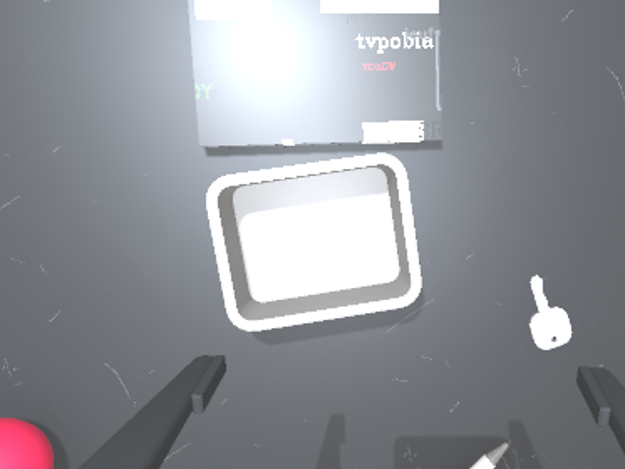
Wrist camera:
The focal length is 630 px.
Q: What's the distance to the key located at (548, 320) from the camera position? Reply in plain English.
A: That's 396 millimeters.
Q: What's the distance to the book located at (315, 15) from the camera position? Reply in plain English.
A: That's 371 millimeters.
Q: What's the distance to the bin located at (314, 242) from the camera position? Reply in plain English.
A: That's 396 millimeters.
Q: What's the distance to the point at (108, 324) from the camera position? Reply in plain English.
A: That's 406 millimeters.
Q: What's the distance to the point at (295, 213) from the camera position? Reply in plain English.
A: That's 395 millimeters.
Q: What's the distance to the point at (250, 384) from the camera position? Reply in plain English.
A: That's 407 millimeters.
